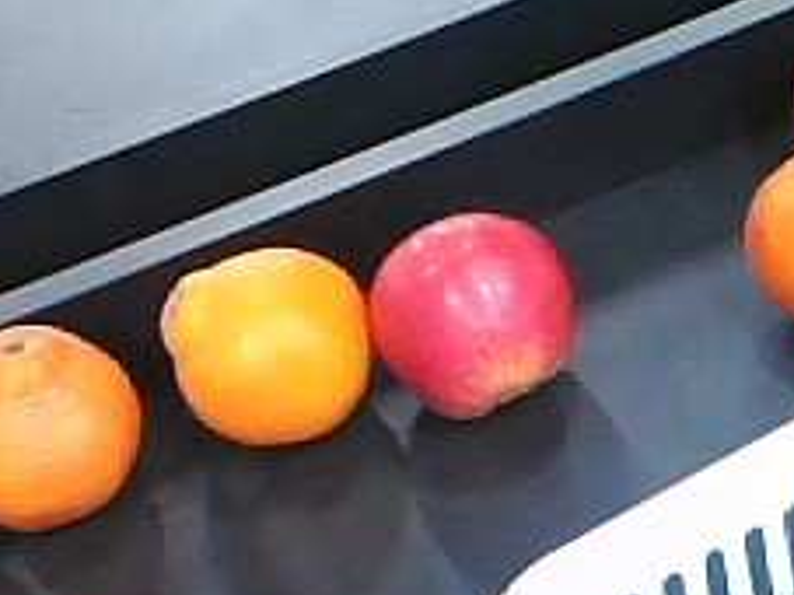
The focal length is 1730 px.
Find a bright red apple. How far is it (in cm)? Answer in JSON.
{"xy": [473, 299], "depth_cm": 75.5}
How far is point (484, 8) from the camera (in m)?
0.940
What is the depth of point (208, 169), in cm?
93.2
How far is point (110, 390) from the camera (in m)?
0.779
